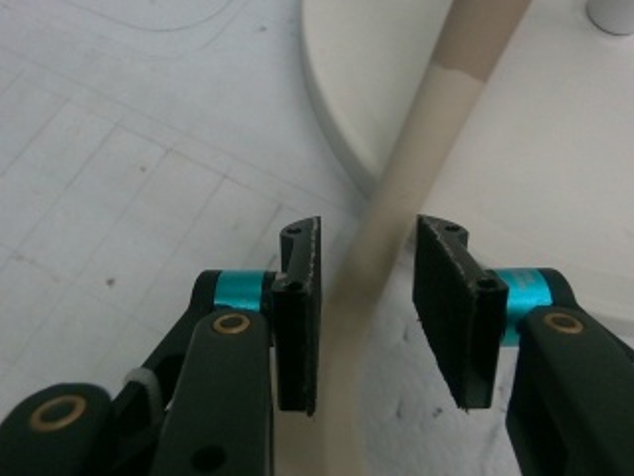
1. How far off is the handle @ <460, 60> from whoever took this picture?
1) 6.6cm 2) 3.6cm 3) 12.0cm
3
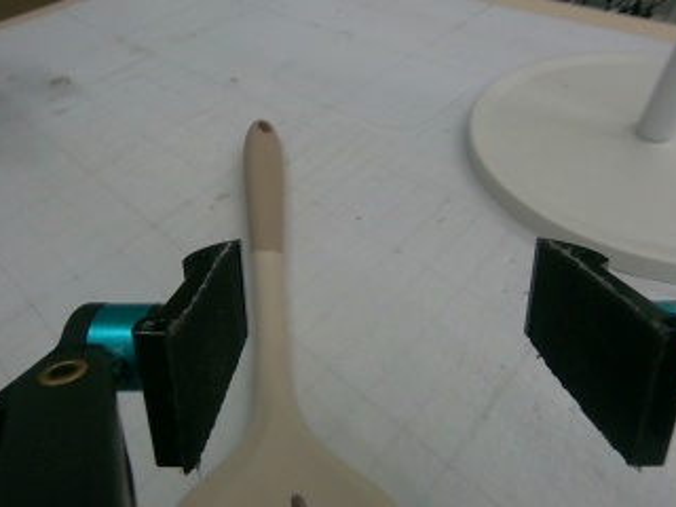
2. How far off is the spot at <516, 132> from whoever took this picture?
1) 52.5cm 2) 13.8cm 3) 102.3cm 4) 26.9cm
4
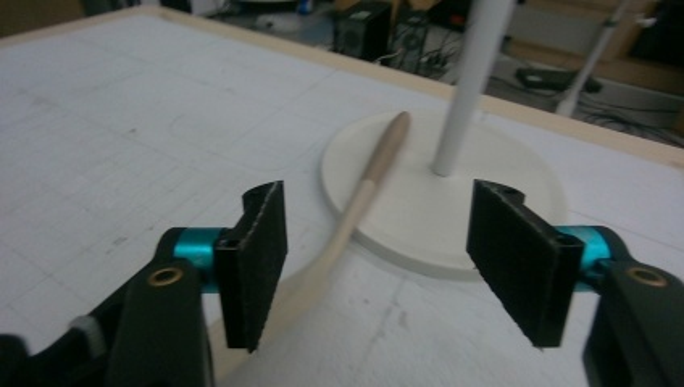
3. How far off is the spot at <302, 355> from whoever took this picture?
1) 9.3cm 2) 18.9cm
2
